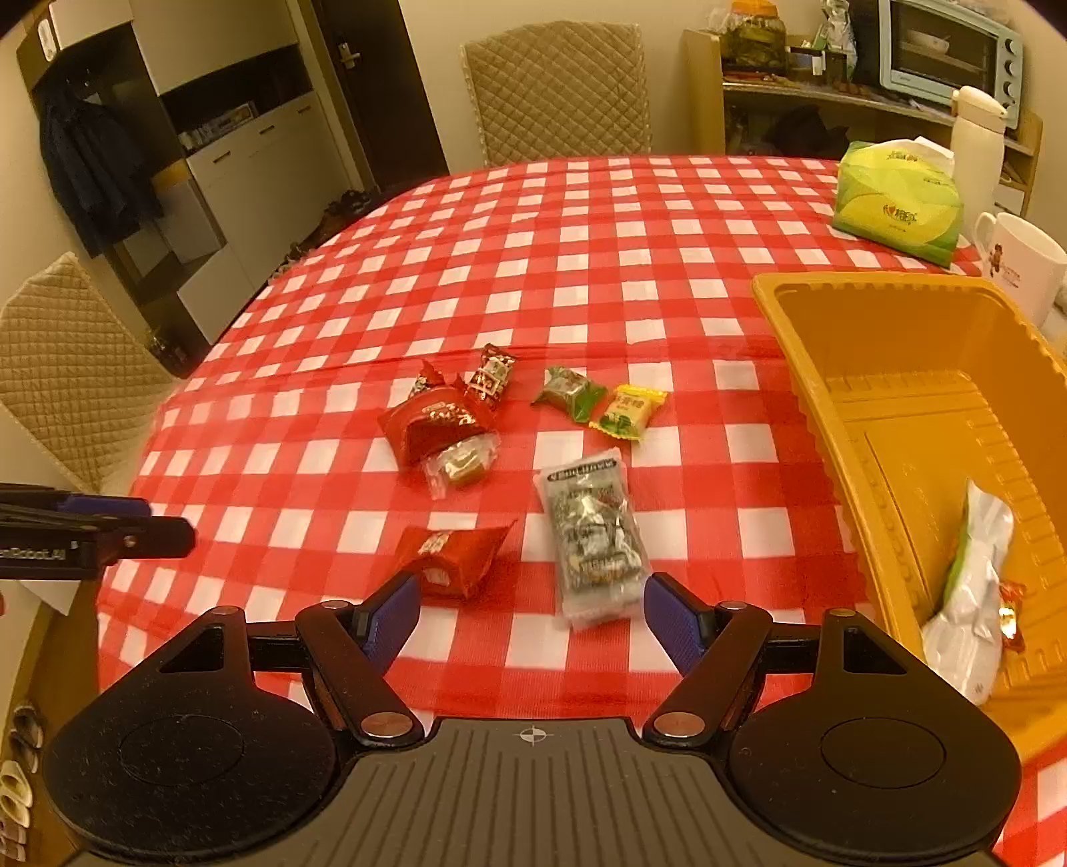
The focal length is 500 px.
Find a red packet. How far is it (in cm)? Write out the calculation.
Location: (450, 561)
Edge pixels: (452, 530), (456, 596)
Size in pixels = sqrt((456 - 452)**2 + (596 - 530)**2) = 66 px
True size ~ 3.1 cm
Distance = focal length * true size / size in pixels = 500 * 3.1 / 66 = 23.5 cm
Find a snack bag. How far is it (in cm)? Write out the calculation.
Location: (601, 561)
Edge pixels: (556, 548), (637, 527)
Size in pixels = sqrt((637 - 556)**2 + (548 - 527)**2) = 84 px
True size ~ 3.9 cm
Distance = focal length * true size / size in pixels = 500 * 3.9 / 84 = 23.2 cm
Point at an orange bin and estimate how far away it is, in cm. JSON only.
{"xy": [924, 383], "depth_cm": 26.2}
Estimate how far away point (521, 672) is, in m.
0.211
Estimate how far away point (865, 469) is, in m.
0.236
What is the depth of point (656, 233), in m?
0.431
